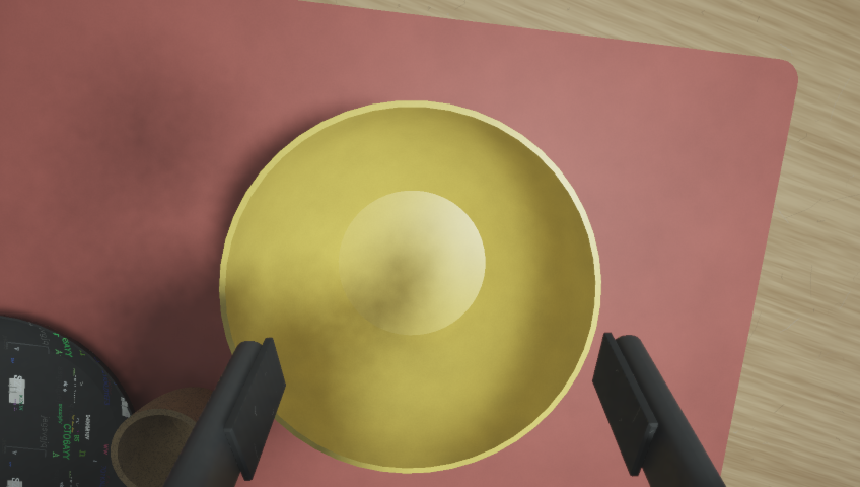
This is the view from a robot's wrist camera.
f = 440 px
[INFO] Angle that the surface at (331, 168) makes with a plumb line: 25 degrees
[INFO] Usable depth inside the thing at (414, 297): 8.2 cm
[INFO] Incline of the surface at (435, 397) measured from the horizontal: 64 degrees
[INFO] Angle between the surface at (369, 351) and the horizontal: 52 degrees
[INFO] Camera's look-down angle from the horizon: 82 degrees
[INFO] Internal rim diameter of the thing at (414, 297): 16.5 cm
